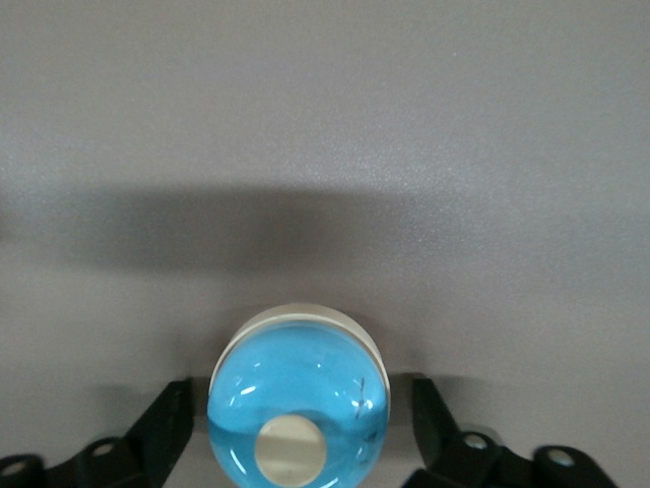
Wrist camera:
Query: Could you tell me how far apart the surface at (125, 82) and the blue bell at (301, 392) really are? Use mm. Answer in JSON.
Result: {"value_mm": 120}
Query: distance camera the surface at (27, 107)
Use mm. Answer in JSON.
Result: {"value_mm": 137}
Query: Find the distance between the blue bell at (301, 392) and the camera. Use mm. Answer in JSON.
Result: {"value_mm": 114}
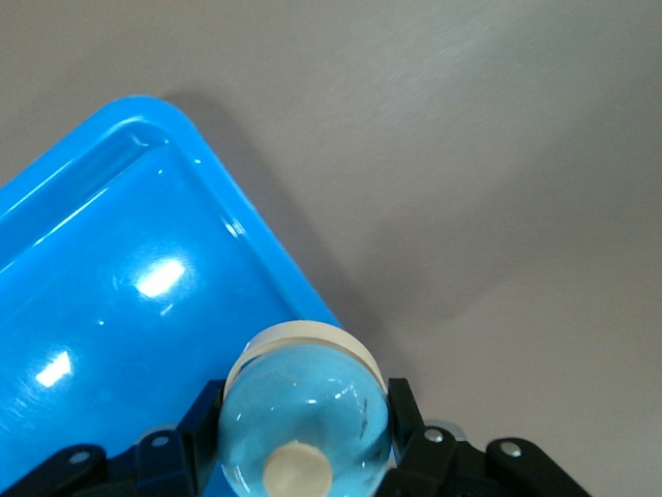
Query: Could you tell me how far apart the bell at (305, 414) and the surface at (89, 50) really are? Use mm. Answer in JSON.
Result: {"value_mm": 254}
Query: distance camera the bell at (305, 414)
Use mm. Answer in JSON.
Result: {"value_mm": 118}
Query: Find the distance between the surface at (437, 358) and the camera. Use mm. Answer in JSON.
Result: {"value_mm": 265}
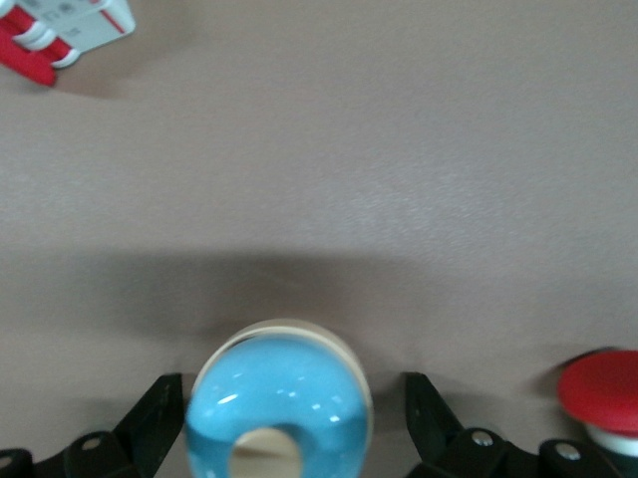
Query: Could you tell me how far apart the red button at (604, 393) and the surface at (519, 65) really are? Use mm. Answer in JSON.
Result: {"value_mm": 116}
Query: distance camera the red button at (604, 393)
Use mm. Answer in JSON.
Result: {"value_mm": 118}
Query: Find the distance between the surface at (249, 433) and the camera. Use mm. Answer in JSON.
Result: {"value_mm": 108}
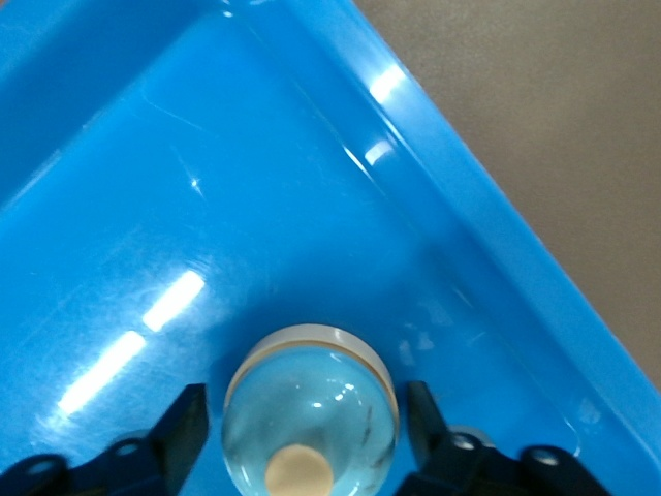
Query: Could you tell me how far apart the blue bell at (310, 412) and the surface at (482, 131) really are? Use mm. Answer in JSON.
Result: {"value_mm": 112}
Query: distance camera the surface at (608, 155)
Use mm. Answer in JSON.
Result: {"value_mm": 142}
Query: Find the distance between the blue bell at (310, 412) and the camera. Use mm. Answer in JSON.
Result: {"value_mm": 120}
